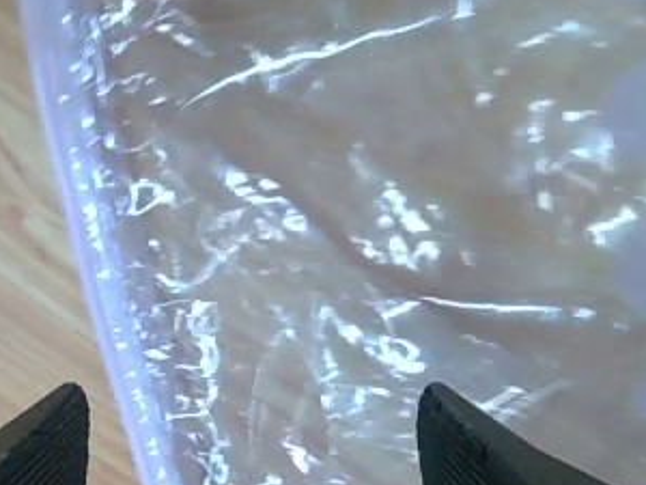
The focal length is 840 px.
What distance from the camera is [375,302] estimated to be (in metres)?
0.25

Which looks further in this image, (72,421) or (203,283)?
(203,283)

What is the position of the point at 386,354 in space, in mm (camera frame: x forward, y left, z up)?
(249, -19, -33)

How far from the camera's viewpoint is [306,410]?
25.6 centimetres

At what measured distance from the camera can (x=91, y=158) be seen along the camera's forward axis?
252 mm

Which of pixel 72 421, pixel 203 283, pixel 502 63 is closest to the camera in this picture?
pixel 72 421

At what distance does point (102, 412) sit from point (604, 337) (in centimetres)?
15.6

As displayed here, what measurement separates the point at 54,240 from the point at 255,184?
68 mm

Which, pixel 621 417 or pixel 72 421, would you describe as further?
pixel 621 417

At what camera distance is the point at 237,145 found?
24.5 centimetres

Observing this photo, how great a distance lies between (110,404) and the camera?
26.6 cm

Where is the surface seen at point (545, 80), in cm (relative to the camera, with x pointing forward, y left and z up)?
(23.0, -5.9, 4.3)

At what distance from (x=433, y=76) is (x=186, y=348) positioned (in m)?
0.11

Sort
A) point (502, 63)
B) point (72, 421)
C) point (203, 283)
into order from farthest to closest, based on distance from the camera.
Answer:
point (203, 283)
point (502, 63)
point (72, 421)

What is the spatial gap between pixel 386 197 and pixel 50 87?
0.349 ft

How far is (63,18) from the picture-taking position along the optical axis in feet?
0.81

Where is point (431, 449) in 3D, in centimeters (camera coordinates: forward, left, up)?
(14.2, -1.8, -3.5)

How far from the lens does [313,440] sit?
257 millimetres

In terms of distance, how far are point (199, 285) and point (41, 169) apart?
2.40 inches

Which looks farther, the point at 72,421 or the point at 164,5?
the point at 164,5

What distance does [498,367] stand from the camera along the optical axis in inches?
9.63

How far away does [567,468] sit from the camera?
105 millimetres
